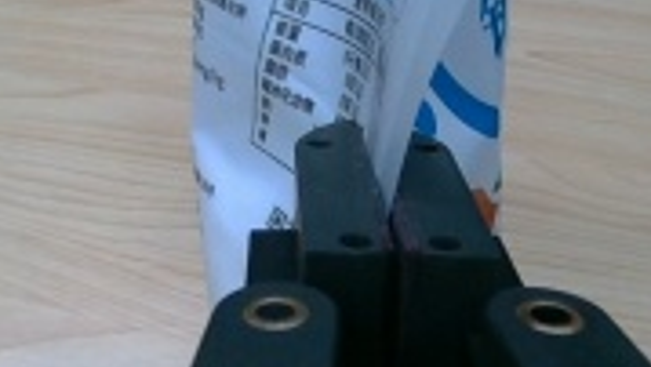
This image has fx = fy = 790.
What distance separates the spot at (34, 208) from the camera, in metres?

~0.246 metres.

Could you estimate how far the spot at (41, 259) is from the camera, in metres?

~0.230 metres.

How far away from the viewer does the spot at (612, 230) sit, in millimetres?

~238 millimetres.

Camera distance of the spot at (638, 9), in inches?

~12.8 inches.

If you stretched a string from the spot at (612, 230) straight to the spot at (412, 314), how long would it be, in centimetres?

~17.5 centimetres.

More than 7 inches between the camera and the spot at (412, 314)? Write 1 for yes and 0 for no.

0

